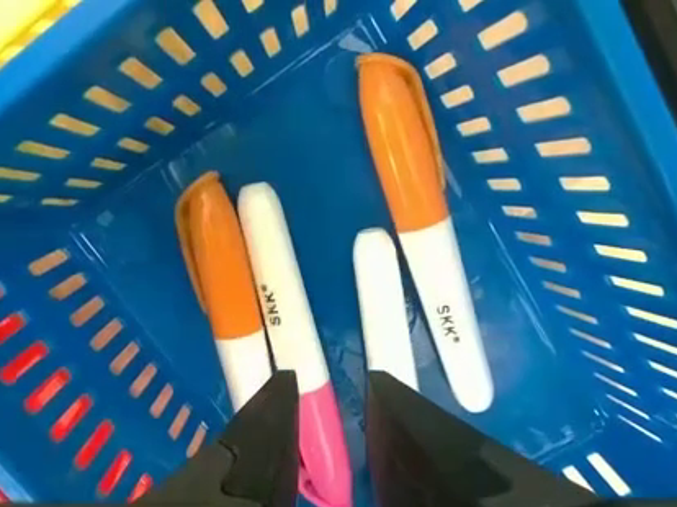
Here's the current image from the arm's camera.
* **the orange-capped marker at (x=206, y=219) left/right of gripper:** left
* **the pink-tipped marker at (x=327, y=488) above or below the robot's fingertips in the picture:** below
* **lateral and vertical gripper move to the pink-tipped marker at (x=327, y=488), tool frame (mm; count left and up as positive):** [-2, -37]
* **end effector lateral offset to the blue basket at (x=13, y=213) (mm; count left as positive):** 63
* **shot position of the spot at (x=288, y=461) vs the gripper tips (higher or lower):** lower
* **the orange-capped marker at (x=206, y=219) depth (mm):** 120
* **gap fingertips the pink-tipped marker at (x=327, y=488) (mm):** 39
